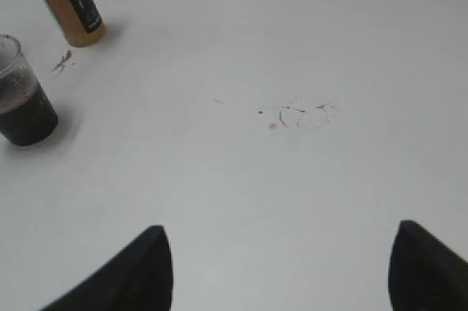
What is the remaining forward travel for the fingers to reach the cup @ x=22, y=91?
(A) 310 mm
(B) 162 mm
(A)
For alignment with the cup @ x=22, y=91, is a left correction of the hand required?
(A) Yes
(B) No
(A)
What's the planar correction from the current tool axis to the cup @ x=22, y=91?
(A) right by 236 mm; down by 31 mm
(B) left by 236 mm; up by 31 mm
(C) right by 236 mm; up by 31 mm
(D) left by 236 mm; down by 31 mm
(D)
